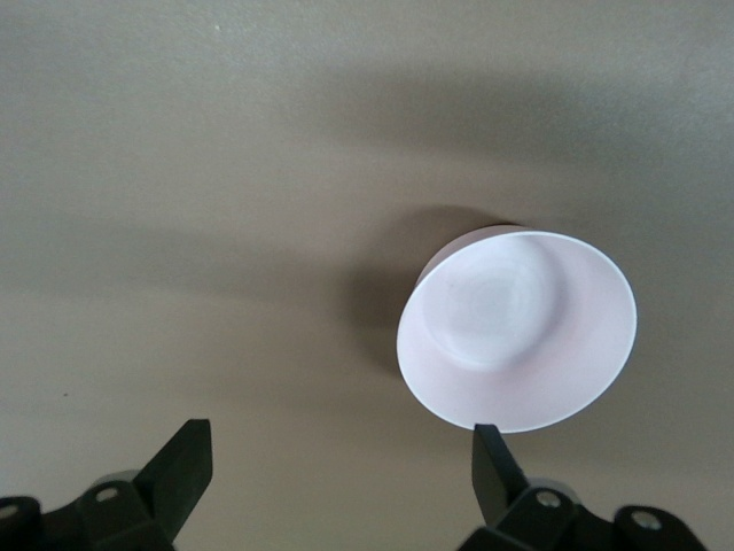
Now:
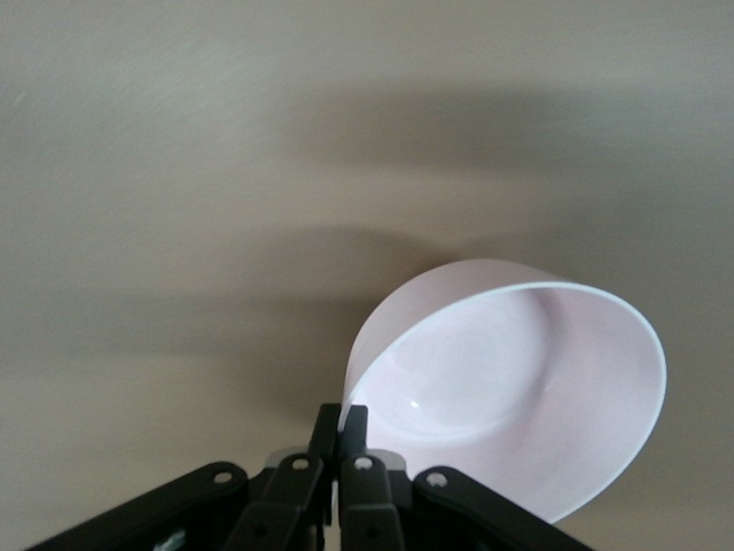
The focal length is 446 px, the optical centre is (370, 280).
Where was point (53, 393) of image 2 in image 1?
[195, 305]
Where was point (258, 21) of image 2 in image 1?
out of view
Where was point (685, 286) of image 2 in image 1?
out of view
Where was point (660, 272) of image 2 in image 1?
out of view
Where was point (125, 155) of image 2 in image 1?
[307, 89]
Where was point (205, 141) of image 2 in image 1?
[384, 83]
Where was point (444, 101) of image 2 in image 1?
[612, 68]
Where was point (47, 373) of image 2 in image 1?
[194, 286]
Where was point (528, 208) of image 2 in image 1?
[665, 179]
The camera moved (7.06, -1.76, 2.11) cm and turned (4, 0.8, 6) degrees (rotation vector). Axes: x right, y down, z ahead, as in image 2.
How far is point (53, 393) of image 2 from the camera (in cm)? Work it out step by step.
In image 1: (195, 305)
Lens distortion: small
Corrected for the turn = (195, 305) rotated by (-4, -0.8, -6) degrees = (192, 355)
Parallax in x = 192 - 53 = 139 px
Pixels from centre = 192 - 370 = -178 px
Depth = (focal length * move right - pixels from centre * move ahead) / parallax = (446 * 7.06 - (-178) * 2.11) / 139 = (3148.76 - (-375.58)) / 139 = 3524.34 / 139 = 25.4 cm
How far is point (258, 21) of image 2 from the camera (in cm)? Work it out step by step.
In image 1: out of view, so can't triangulate
Depth by eye: about 18.9 cm
